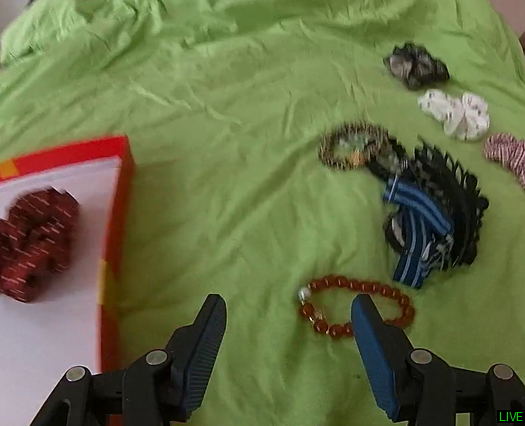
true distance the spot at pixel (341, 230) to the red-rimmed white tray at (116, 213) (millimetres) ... 147
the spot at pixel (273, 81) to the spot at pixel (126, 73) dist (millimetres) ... 216
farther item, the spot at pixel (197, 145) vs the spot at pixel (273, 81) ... spot at pixel (273, 81)
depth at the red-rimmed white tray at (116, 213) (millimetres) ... 168
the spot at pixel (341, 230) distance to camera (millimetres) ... 185
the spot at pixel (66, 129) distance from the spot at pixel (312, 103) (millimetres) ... 276
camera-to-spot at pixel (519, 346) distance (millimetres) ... 124
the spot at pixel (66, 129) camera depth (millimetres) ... 264
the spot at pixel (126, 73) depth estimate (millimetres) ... 350
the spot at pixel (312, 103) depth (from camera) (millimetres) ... 288
